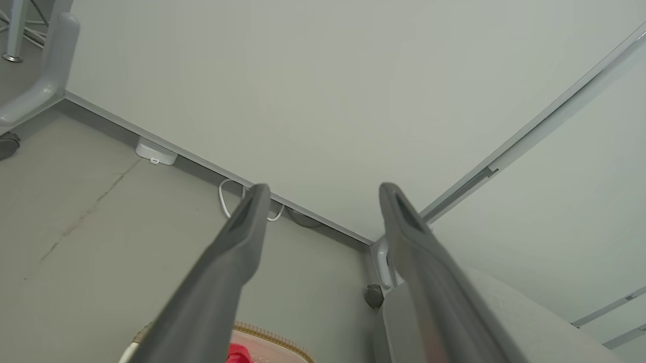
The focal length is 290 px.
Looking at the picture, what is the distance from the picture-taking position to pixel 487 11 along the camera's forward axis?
56.0cm

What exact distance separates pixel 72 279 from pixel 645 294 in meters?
1.977

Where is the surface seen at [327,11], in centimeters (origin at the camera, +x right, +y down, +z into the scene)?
(1.0, -33.6, 56.0)

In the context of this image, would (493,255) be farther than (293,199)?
Yes

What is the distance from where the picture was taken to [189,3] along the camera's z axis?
1.793 ft

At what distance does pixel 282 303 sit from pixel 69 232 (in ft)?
1.479

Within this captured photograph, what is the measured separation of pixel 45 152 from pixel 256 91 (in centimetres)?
45.5

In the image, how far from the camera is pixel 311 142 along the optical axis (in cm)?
73.9

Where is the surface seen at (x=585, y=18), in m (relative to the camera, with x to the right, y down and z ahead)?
(0.561, -0.349, 0.564)

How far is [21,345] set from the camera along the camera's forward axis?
0.401 m

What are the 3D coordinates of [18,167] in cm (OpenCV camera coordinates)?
(-58.1, -2.6, 55.1)

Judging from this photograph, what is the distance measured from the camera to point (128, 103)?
26.13 inches

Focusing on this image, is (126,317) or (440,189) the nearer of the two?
(126,317)

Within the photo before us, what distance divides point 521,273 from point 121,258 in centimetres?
129.6

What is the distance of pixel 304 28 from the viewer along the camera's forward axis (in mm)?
578

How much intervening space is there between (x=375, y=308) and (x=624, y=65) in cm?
89.8

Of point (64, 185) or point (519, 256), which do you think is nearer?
point (64, 185)

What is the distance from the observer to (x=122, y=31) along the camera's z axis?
57.3 cm

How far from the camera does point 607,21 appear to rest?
1.853ft

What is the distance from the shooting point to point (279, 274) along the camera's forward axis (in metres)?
0.765

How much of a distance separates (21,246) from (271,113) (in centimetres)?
50.8

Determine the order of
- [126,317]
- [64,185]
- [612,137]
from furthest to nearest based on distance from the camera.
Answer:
1. [612,137]
2. [64,185]
3. [126,317]

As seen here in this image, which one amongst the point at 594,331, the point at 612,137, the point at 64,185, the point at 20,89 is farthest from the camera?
the point at 594,331
